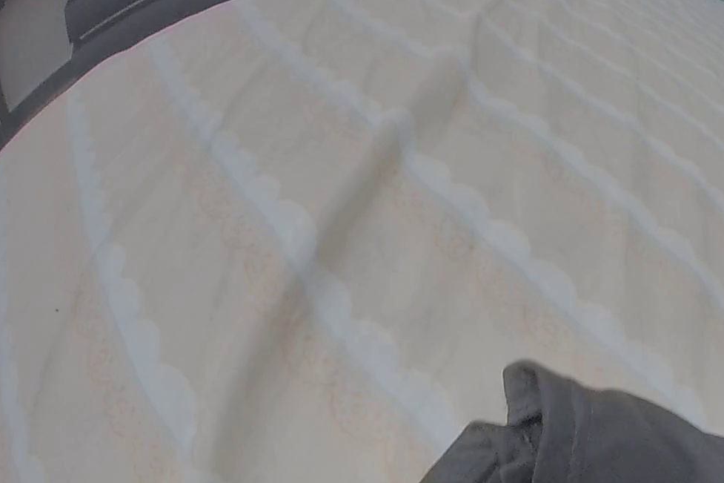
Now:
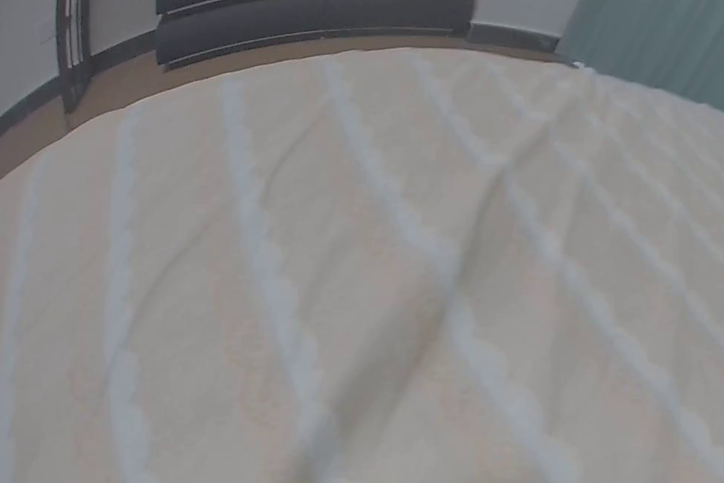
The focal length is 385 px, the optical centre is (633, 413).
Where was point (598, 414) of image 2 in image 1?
[585, 134]
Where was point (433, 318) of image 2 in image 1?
[457, 87]
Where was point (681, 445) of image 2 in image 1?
[651, 156]
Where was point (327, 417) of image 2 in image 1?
[398, 129]
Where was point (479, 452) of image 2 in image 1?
[507, 145]
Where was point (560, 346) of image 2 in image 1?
[549, 102]
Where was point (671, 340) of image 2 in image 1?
[630, 105]
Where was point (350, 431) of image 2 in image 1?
[415, 135]
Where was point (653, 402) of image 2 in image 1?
[624, 133]
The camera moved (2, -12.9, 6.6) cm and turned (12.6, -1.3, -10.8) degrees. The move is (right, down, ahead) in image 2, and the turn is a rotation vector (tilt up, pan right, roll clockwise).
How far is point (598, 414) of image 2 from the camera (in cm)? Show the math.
Match in image 1: (585, 134)
Lens distortion: too large to triangulate
Depth ≈ 17.9 cm
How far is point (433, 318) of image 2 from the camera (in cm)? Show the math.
Match in image 1: (457, 87)
Lens distortion: too large to triangulate
Depth ≈ 15.4 cm
